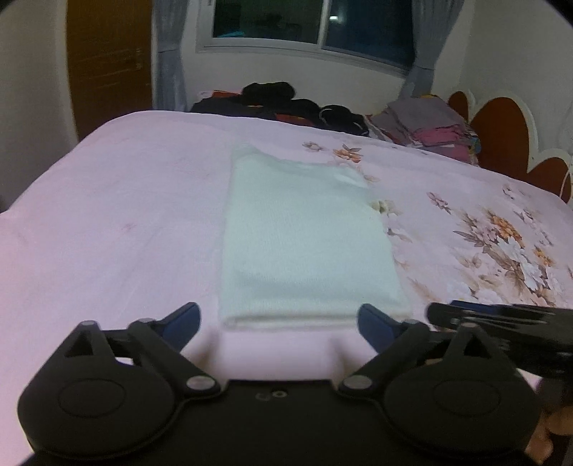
> what's the real distance the point at 394,142 to the white knitted garment located at 304,237
I need it in cm.
147.9cm
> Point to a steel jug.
There isn't a steel jug in this view.
> Point to the pink floral bedsheet, then give the depth in cm.
107,222, 27.9cm
> For this image, determine the depth of the point at 355,73. I need it in cm.
166.7cm
> So how far away from us is the point at 413,100 in this picture, in cm?
155.5cm
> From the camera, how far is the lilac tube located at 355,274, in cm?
I can't answer that: there isn't a lilac tube in the photo.
